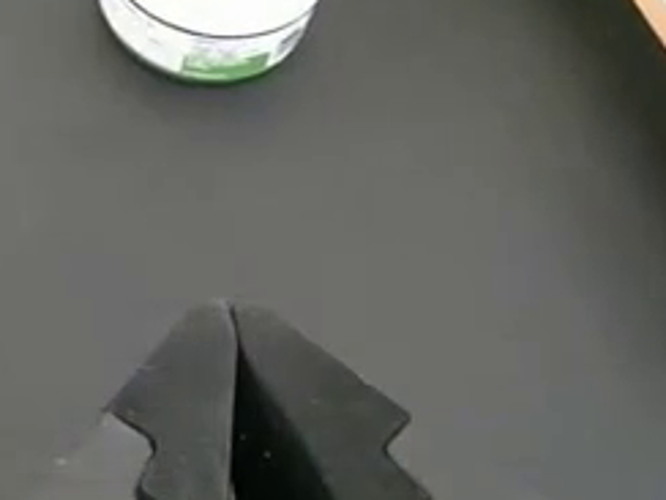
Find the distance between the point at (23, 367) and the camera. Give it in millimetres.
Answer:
267mm.
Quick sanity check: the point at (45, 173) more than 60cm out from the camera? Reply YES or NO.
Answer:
NO.
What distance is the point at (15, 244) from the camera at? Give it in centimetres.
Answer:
28.1cm.
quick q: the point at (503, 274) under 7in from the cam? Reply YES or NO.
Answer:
NO.
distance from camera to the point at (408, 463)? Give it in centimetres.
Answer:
7.0cm.
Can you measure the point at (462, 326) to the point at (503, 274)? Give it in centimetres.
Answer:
2.7cm.
